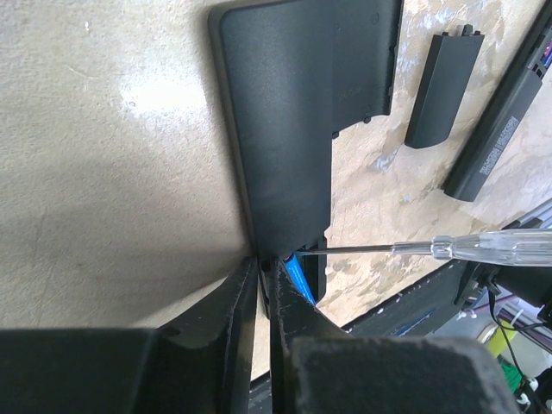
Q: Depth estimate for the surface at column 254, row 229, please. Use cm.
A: Looks like 13.1 centimeters.
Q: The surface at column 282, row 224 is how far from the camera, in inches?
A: Looks like 5.4 inches.
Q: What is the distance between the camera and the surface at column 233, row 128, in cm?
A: 10.6 centimeters, roughly.
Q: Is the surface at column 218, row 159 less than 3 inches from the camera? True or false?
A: false
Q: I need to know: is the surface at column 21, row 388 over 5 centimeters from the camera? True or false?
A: false
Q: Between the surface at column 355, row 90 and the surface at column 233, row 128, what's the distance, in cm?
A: It comes to 5.7 centimeters.
